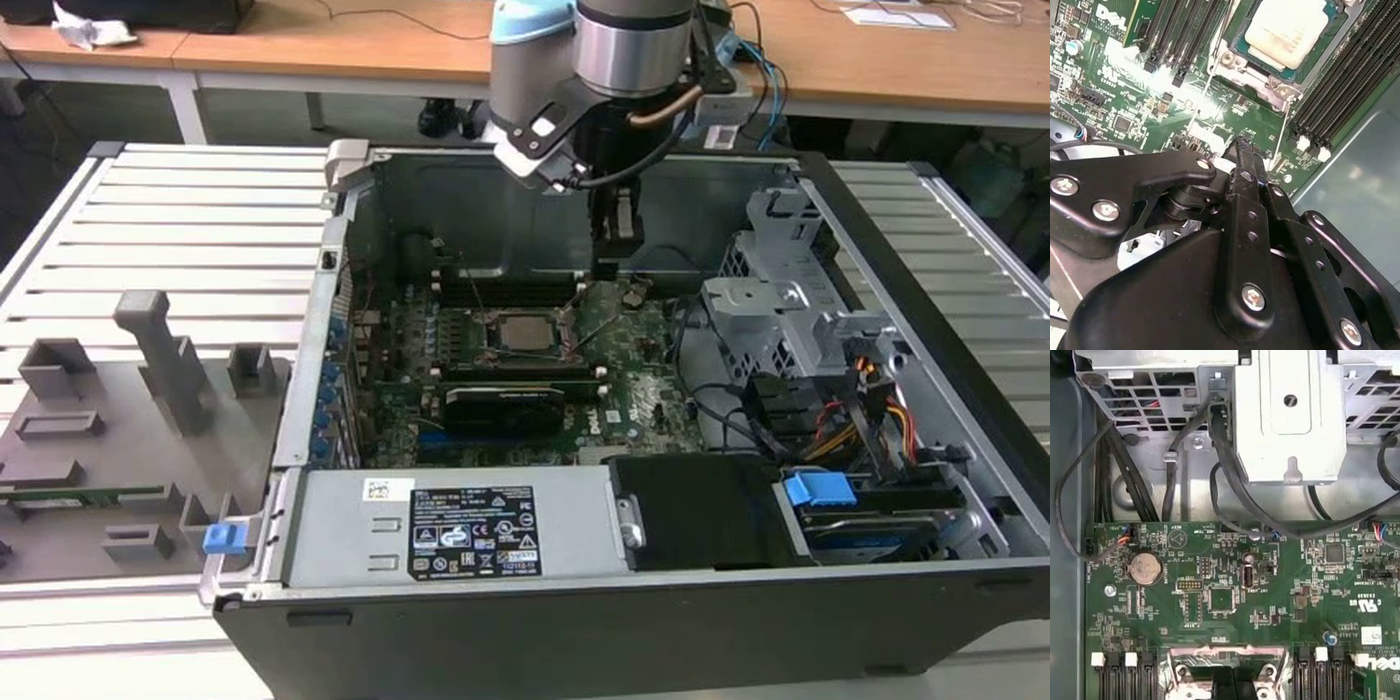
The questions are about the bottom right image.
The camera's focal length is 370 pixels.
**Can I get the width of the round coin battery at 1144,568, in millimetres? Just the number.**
23

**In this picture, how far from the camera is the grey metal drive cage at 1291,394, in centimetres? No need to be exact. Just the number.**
16

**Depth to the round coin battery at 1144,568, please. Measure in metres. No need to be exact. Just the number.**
0.24

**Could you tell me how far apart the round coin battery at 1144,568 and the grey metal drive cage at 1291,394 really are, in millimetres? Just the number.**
134

